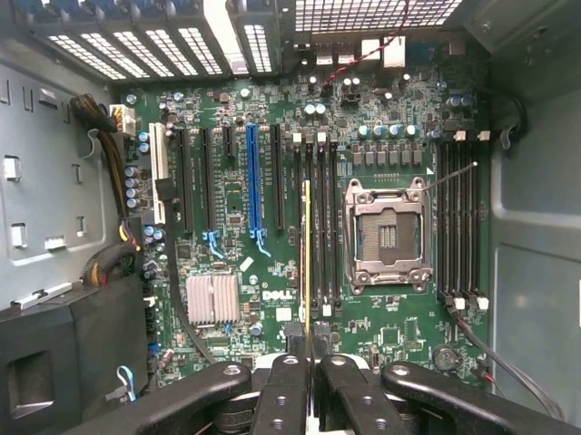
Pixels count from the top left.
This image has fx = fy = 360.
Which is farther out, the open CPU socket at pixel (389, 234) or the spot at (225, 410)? The open CPU socket at pixel (389, 234)
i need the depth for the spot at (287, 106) 31.1 centimeters
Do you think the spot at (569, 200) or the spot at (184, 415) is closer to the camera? The spot at (184, 415)
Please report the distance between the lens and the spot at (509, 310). 29.4 centimeters
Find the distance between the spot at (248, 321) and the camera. 32.5 centimeters
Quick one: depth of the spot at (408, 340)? 32.4 centimeters
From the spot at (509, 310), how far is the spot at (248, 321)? 22.3 centimeters
